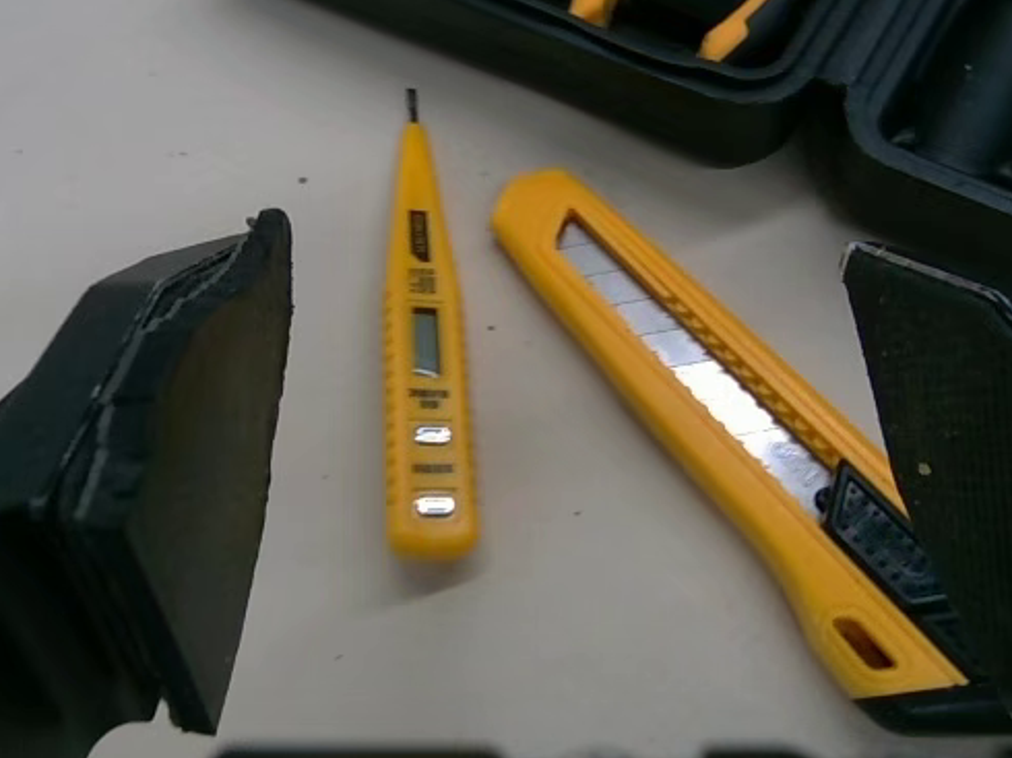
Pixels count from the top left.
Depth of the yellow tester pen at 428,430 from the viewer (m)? about 0.18 m
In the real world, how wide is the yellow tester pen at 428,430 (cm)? about 2 cm
